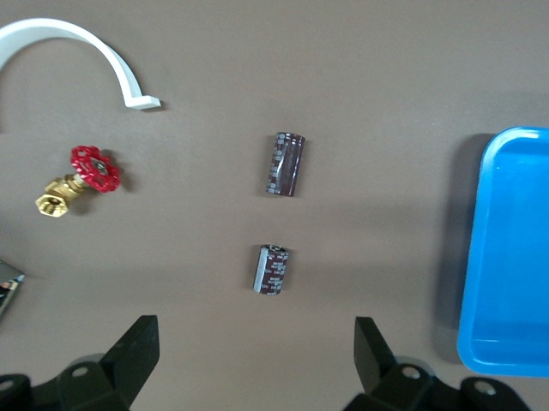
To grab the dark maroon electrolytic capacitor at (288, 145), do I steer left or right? Right
